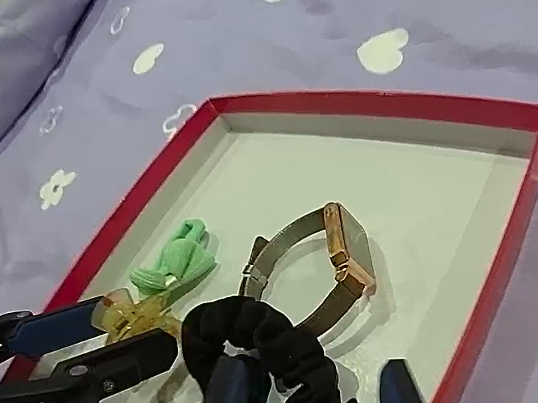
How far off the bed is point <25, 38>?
7.9 cm
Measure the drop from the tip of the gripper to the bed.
3.7 cm
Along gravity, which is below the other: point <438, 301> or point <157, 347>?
Point <438, 301>
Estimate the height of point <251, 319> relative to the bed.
2.7 cm
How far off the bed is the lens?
15.5 cm
